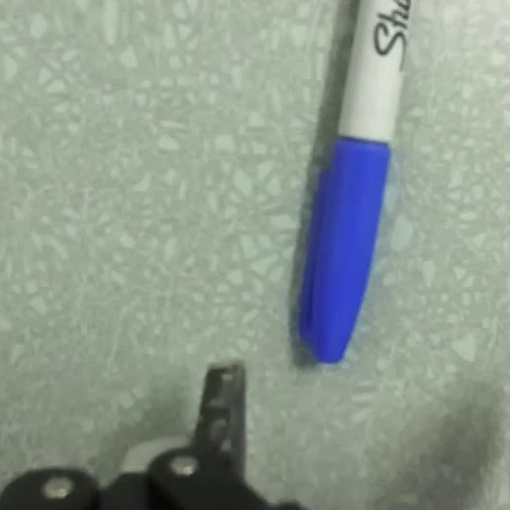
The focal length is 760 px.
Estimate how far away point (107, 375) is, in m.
0.18
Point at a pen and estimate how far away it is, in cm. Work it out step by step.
Pixel: (348, 197)
Opposite edges: (337, 139), (390, 149)
Apparent size = √((390 − 337)² + (149 − 139)²) = 54 px
Real size ≈ 1.2 cm
Depth = focal length × real size / apparent size = 760 × 1.2 / 54 = 16.9 cm
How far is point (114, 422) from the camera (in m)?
0.19
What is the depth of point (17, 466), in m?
0.19
